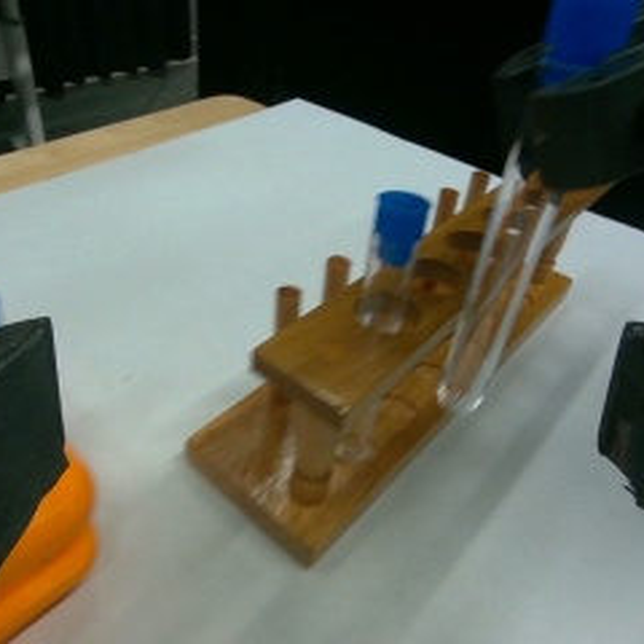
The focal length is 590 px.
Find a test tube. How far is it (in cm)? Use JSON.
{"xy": [403, 207], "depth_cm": 17.3}
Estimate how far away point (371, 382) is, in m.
0.17
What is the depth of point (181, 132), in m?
0.55
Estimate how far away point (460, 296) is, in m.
0.20
